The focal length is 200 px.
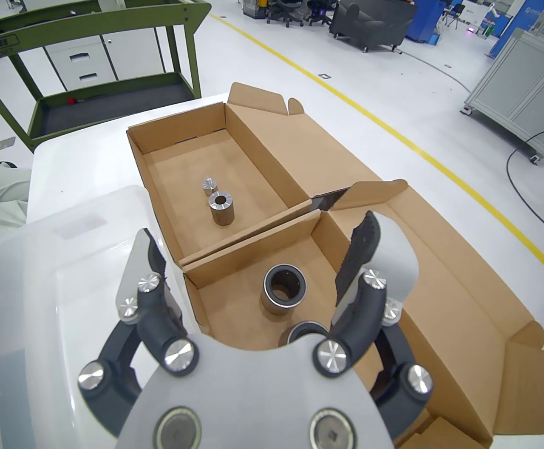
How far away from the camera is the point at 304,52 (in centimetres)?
259.5

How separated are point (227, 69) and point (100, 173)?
2.169m

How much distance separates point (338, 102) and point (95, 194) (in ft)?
6.750

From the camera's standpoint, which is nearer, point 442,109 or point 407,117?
point 407,117

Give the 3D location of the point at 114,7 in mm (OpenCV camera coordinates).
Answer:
(-480, -665, 577)

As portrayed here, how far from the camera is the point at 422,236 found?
1.255ft

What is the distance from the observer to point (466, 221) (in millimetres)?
1183

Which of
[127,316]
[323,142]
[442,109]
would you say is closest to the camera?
[127,316]

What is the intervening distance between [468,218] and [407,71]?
2544 millimetres

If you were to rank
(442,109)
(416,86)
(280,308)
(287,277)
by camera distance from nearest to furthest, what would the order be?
1. (280,308)
2. (287,277)
3. (442,109)
4. (416,86)

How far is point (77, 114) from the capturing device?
814mm

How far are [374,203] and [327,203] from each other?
0.139 m

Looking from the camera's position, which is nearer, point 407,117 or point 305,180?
point 305,180

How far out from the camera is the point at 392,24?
106.74 inches

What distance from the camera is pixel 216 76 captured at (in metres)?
1.949

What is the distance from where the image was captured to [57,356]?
9.47 inches

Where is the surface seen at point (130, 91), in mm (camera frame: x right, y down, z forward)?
(-655, -602, 947)

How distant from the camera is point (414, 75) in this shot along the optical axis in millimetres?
2567

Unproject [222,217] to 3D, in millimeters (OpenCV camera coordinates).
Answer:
(-72, 2, 334)

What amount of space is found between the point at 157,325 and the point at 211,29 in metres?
4.053

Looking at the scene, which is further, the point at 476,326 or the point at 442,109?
the point at 442,109

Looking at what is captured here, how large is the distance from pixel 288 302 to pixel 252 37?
368.0cm

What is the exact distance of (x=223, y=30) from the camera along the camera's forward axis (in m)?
2.861
